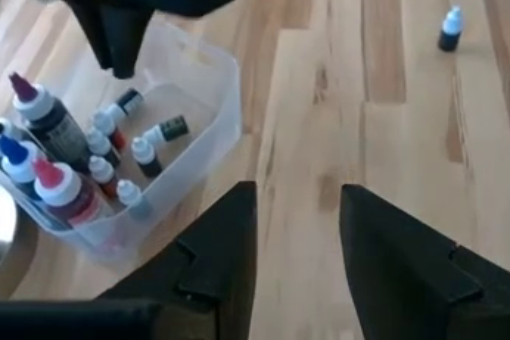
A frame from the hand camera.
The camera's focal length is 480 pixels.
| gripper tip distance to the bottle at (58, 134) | 13.2 inches |
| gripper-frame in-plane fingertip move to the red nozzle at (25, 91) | 7.6 inches to the left / 1.8 inches down |
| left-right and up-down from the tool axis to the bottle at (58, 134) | 7.1 inches to the left / 3.4 inches down |
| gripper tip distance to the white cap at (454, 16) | 16.6 inches |
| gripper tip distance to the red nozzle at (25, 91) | 12.8 inches |
